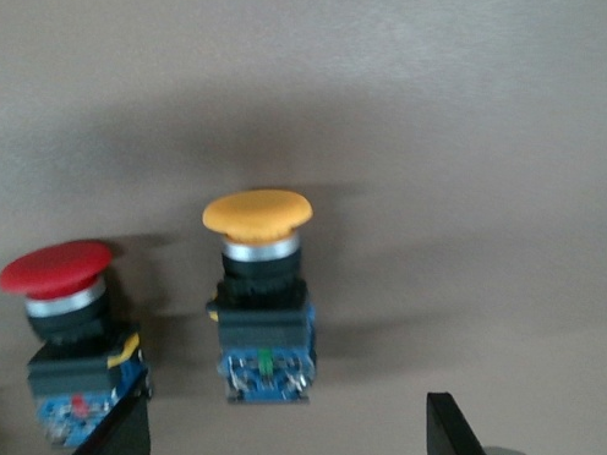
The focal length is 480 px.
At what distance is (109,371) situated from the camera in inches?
7.41

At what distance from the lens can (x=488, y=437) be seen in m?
0.222

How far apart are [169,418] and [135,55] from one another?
6.40 inches

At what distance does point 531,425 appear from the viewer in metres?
0.219

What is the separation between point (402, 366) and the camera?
213 mm

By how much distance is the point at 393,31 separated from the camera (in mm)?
176

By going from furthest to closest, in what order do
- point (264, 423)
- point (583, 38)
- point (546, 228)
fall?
point (264, 423) → point (546, 228) → point (583, 38)

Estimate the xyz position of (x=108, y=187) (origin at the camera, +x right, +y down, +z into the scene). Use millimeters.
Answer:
(-80, -16, 196)

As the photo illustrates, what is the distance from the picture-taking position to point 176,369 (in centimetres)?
21.9

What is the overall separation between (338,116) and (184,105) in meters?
0.060

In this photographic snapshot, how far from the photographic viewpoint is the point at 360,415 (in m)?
0.221

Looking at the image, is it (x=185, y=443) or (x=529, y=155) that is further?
(x=185, y=443)

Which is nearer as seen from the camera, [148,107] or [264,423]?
[148,107]

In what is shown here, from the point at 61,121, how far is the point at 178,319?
0.312 feet

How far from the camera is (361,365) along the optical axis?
214 millimetres

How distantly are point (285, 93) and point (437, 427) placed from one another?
0.420 ft

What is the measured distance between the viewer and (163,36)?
0.180 meters

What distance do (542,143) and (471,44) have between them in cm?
4.8

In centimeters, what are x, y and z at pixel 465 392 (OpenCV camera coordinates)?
(7.5, 7.6, 21.5)

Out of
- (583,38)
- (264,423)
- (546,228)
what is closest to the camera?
(583,38)

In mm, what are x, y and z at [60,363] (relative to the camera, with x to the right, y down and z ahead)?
(-94, 53, 186)

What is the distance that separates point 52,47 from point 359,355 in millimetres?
178

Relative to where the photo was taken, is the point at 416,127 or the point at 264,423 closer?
the point at 416,127
